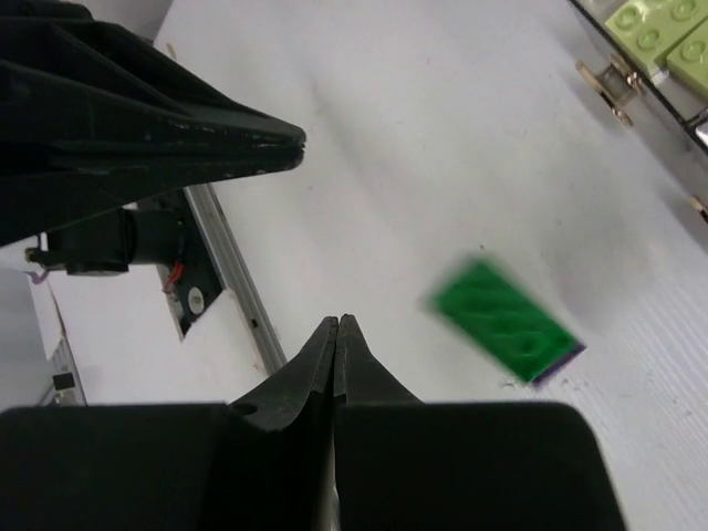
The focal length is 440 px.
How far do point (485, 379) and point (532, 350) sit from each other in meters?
0.094

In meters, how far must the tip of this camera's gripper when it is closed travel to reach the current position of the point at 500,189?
0.170

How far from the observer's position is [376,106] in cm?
33.0

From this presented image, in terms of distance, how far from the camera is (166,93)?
0.445ft

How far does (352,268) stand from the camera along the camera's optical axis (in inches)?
13.84

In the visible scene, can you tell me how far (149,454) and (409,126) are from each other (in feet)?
1.010

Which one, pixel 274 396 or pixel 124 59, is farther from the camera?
pixel 124 59

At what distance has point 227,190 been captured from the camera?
45.7 cm

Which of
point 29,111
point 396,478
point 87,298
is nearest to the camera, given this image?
point 396,478

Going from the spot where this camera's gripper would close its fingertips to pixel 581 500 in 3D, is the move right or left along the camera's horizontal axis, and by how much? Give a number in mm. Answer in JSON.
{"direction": "right", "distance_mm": 21}

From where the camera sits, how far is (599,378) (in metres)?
0.241

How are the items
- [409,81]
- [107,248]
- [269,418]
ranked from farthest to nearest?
[107,248] > [409,81] > [269,418]

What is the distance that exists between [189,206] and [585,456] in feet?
1.685

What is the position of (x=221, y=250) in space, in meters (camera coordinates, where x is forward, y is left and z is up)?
(0.467, 0.144, 0.019)

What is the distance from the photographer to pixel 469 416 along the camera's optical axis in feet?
0.111

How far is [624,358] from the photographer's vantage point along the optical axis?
0.233m

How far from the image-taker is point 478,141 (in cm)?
28.0

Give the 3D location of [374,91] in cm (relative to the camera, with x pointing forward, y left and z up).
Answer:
(33.1, -1.4, 13.4)

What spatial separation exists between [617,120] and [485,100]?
7.9cm

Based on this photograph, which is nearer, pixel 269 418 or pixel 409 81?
pixel 269 418

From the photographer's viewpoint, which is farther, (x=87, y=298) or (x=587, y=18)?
(x=87, y=298)

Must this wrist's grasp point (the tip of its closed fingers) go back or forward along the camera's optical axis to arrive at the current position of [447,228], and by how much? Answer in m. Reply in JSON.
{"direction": "forward", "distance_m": 0.148}

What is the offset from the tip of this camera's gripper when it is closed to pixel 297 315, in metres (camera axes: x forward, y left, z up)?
(0.246, 0.048, -0.023)

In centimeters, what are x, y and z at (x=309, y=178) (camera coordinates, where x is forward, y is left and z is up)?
(37.9, 4.1, 7.8)

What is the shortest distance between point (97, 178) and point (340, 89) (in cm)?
27.0

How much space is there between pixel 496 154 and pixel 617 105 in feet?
0.280

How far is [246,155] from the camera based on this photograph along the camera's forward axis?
0.135m
